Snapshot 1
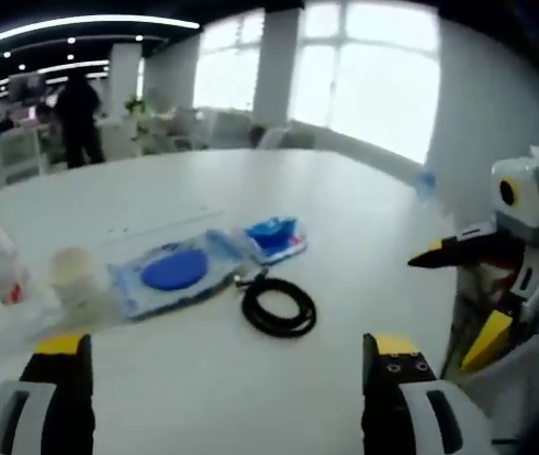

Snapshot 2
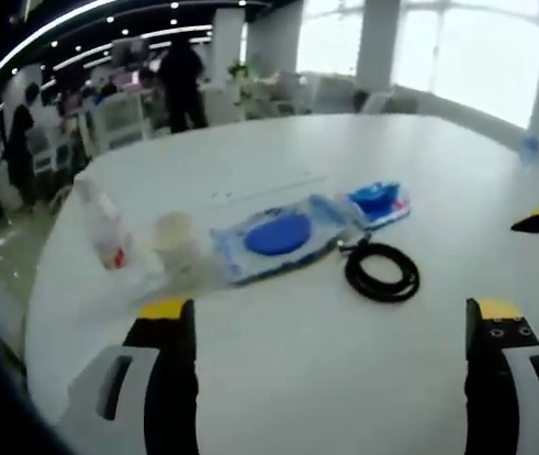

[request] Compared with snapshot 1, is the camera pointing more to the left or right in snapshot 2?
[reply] Left.
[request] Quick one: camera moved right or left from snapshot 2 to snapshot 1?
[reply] Right.
